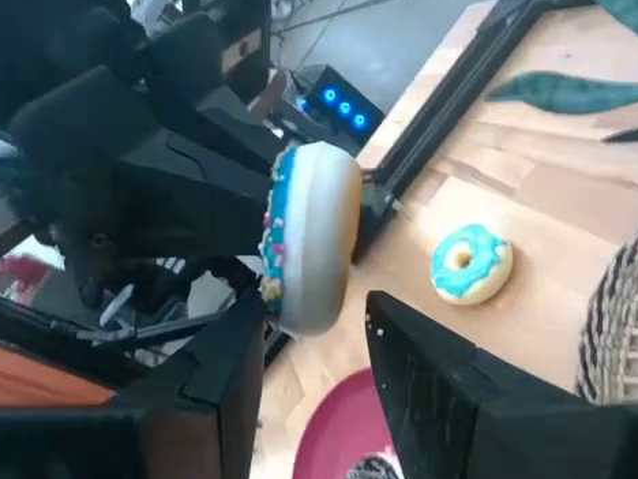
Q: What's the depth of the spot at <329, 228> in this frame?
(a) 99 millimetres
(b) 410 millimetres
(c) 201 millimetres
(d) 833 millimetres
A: a
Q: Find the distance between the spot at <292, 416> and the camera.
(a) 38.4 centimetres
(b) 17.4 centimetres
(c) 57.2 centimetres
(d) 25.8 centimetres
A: c
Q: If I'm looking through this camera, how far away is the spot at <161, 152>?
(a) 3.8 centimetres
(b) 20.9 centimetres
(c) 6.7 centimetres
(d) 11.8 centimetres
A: d
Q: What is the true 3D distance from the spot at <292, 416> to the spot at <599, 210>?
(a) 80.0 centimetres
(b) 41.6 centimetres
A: b
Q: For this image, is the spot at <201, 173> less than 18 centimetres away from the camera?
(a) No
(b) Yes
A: b
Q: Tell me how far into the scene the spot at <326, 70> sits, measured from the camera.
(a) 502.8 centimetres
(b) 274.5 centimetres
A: b
